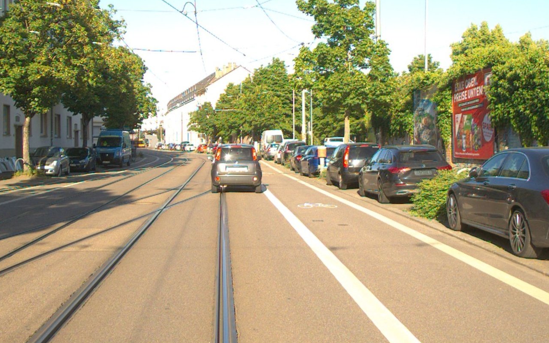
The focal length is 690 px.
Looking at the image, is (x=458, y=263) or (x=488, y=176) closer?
(x=458, y=263)

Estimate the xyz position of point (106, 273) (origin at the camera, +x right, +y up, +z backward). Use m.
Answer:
(-2.04, -1.17, -8.36)

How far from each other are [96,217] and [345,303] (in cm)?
909

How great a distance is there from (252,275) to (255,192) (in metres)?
13.9

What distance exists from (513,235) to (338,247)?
249 centimetres

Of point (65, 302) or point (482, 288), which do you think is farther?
point (482, 288)

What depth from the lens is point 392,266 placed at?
8848 millimetres

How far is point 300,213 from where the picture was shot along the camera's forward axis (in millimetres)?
15465

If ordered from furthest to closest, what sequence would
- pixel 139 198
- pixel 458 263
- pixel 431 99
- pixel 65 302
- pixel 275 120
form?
pixel 275 120 > pixel 431 99 > pixel 139 198 > pixel 458 263 > pixel 65 302

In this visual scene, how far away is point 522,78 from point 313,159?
15.3 metres

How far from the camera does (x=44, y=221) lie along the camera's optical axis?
1392 centimetres

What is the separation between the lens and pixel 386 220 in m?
14.2

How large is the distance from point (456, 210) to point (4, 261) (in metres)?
7.69

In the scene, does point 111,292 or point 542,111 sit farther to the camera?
point 542,111

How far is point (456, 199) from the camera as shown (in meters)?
12.5

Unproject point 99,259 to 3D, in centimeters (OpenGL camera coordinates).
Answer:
(-236, -113, -927)

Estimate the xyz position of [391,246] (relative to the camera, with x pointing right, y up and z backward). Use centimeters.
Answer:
(177, -107, -1063)

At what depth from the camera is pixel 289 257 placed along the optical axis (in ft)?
31.5

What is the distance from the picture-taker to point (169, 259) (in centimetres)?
924

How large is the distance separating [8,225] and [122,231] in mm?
2735

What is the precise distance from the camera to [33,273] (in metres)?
8.29

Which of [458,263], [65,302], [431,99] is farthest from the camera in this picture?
[431,99]

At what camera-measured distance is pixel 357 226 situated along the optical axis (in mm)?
13044
